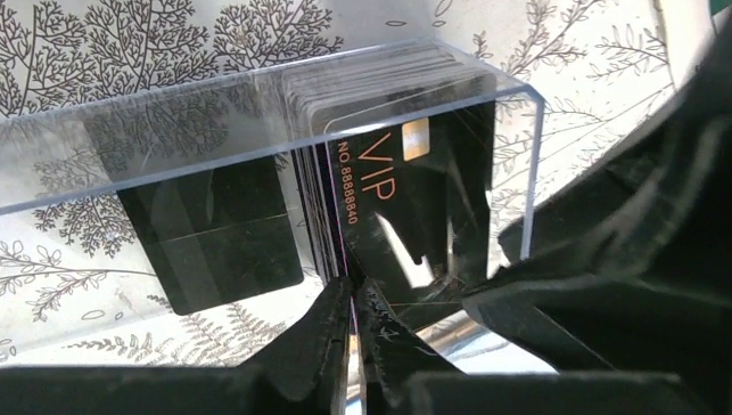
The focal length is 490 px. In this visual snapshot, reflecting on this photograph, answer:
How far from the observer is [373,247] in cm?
15.3

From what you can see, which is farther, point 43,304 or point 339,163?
point 43,304

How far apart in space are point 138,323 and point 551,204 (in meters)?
0.17

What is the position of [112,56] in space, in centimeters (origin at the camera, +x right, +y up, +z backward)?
(-7.6, 4.5, -14.7)

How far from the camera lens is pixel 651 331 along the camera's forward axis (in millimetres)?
102

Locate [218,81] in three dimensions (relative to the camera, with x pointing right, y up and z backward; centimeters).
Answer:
(-4.8, 4.1, -15.9)

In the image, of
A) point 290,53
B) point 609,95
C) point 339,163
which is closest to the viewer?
point 339,163

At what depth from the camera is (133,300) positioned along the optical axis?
192 millimetres

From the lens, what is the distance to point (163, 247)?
0.571 ft

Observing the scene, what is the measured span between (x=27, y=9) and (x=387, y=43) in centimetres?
10.7

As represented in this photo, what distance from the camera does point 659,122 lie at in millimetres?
111

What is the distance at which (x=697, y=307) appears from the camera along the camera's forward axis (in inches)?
3.47

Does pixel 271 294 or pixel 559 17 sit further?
pixel 271 294

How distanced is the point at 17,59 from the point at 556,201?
0.526ft

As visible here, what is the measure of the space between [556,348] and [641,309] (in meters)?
0.04

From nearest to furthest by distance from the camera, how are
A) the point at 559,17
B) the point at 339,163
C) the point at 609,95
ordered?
the point at 339,163
the point at 559,17
the point at 609,95

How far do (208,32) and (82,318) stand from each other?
0.12m

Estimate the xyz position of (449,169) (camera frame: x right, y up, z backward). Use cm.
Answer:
(2.5, 1.1, -14.8)

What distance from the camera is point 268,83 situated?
0.509 ft

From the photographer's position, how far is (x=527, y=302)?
124 mm

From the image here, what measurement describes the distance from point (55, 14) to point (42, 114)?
0.03m

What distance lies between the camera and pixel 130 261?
183mm
